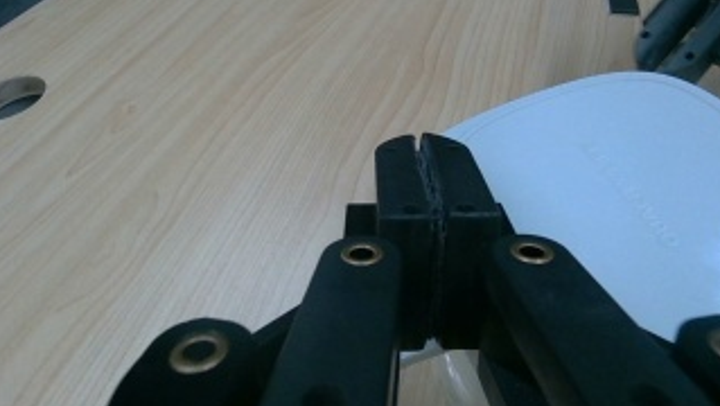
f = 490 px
Question: Checking: how far is the spot at pixel <709, 226> from my camera right now?
Answer: 9.7cm

Question: Checking: how far is the spot at pixel <675, 129> from my camera right now?
Answer: 11.4cm

Question: Checking: how far is the spot at pixel <82, 120> from my camera right now?
Answer: 32.6cm

